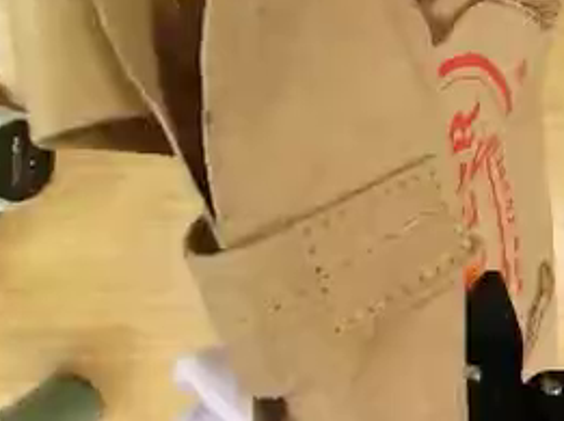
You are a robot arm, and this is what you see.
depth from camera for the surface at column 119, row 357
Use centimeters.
62.9 cm
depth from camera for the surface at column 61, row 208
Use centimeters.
61.2 cm
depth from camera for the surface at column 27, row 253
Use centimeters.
62.9 cm
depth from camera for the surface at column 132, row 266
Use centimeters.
60.8 cm
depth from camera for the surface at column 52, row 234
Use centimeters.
61.9 cm
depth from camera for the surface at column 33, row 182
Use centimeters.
57.6 cm
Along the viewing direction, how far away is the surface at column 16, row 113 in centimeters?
56.7 cm
